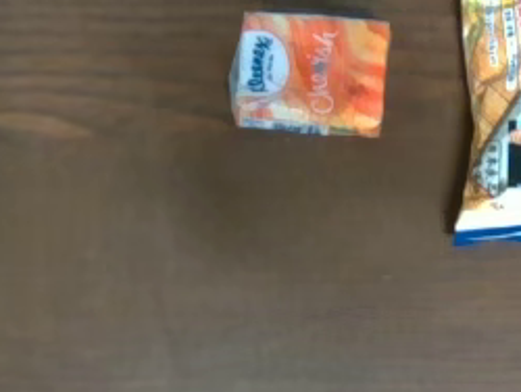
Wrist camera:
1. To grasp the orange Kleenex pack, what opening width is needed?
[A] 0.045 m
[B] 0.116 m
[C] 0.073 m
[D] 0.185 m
C
